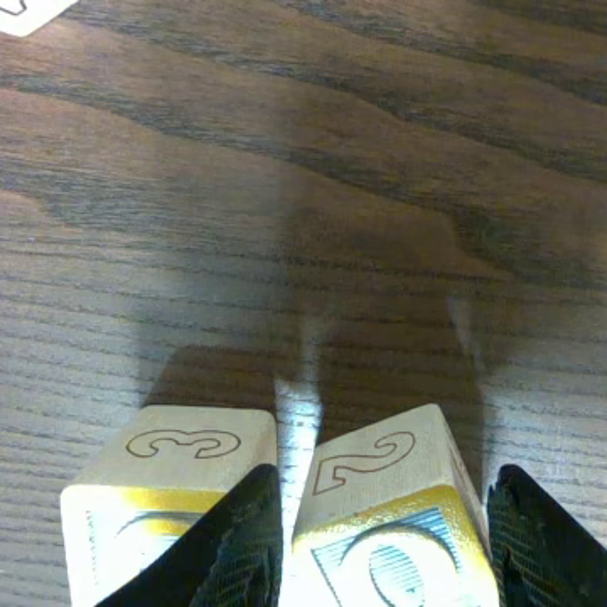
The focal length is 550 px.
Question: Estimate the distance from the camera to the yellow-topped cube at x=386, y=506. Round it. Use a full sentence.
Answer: In this image, the depth of the yellow-topped cube at x=386, y=506 is roughly 3 inches.

